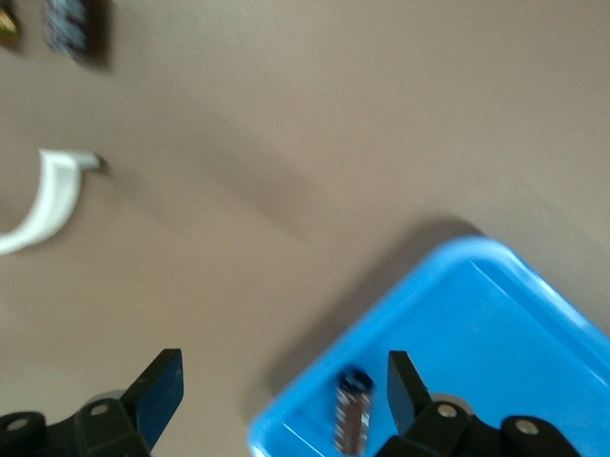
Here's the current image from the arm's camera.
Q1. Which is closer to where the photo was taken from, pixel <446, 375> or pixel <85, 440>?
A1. Pixel <85, 440>

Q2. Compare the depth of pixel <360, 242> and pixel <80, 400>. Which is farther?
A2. Pixel <80, 400>

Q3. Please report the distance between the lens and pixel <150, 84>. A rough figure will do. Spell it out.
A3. Twenty-seven centimetres

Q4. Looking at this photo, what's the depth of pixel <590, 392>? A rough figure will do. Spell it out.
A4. Twenty-eight centimetres

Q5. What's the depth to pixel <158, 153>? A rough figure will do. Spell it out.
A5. Twenty-eight centimetres

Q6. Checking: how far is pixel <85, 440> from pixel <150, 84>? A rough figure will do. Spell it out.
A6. Twenty-five centimetres

